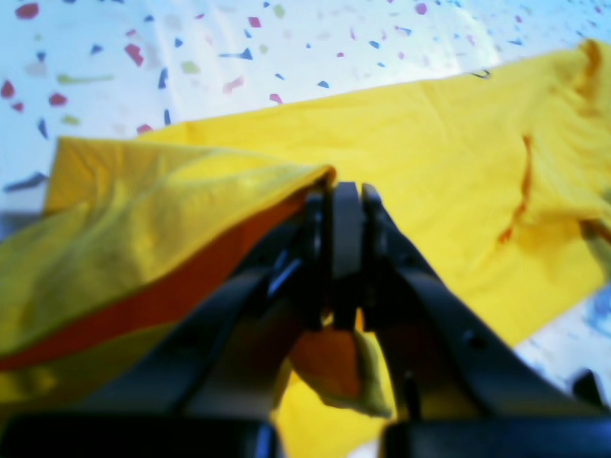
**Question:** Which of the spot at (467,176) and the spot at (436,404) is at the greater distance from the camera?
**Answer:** The spot at (467,176)

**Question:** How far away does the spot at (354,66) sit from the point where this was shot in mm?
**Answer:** 281 millimetres

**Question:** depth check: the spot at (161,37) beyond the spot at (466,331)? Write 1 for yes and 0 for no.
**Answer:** 1

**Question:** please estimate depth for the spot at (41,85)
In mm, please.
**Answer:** 212 millimetres

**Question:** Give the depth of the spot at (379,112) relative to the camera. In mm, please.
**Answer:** 275 millimetres

